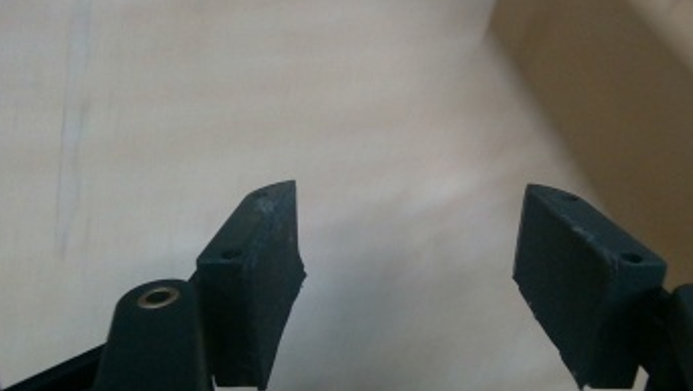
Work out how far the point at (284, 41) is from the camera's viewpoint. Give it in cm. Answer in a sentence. Looking through the camera, the point at (284, 41) is about 22.7 centimeters away.
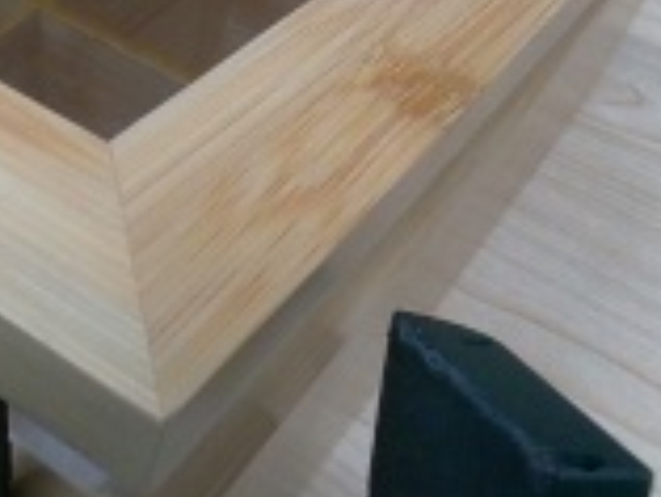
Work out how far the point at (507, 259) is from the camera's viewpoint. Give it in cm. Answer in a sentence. Looking through the camera, the point at (507, 259) is about 24.9 centimeters away.
